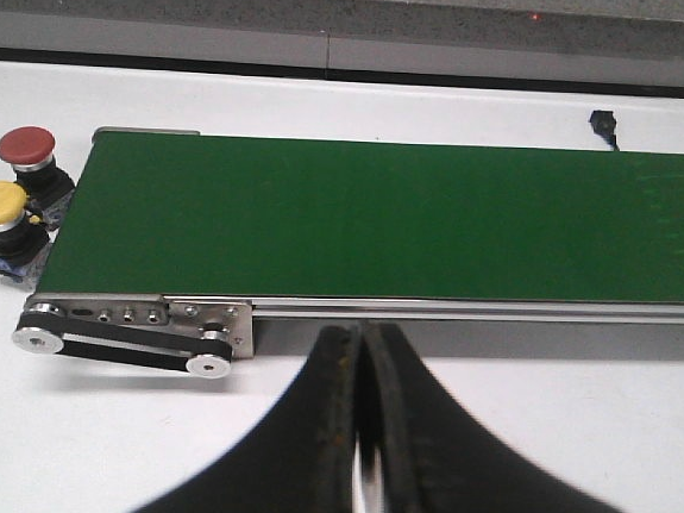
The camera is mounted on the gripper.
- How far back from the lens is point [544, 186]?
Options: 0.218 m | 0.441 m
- 0.441 m
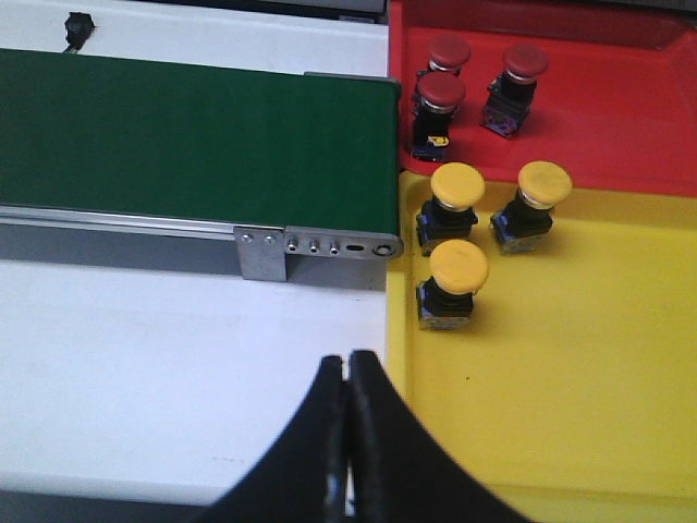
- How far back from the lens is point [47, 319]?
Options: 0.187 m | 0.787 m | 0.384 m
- 0.384 m
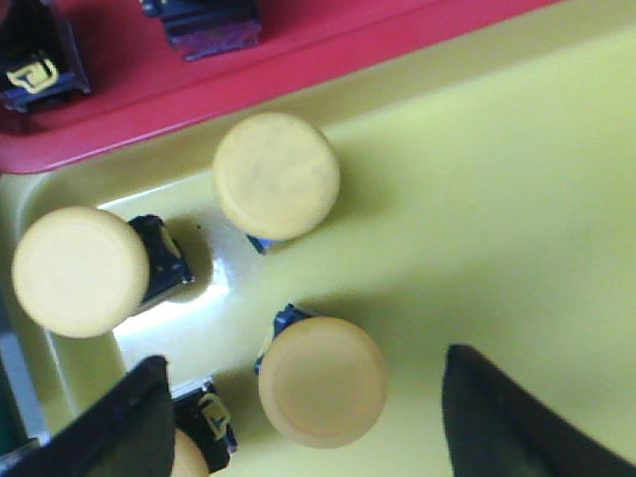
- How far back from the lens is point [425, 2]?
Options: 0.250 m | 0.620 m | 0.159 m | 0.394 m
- 0.250 m
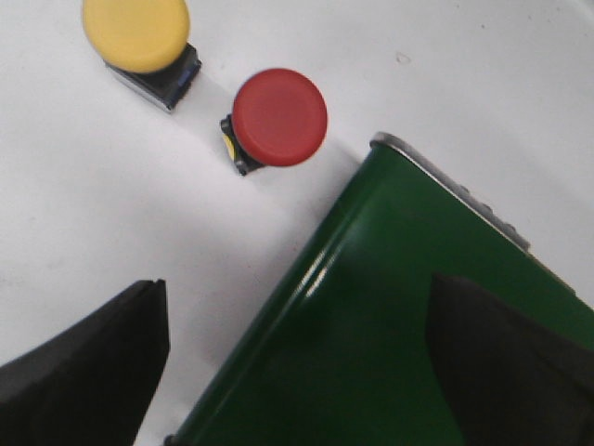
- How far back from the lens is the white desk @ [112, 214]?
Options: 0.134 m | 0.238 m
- 0.238 m
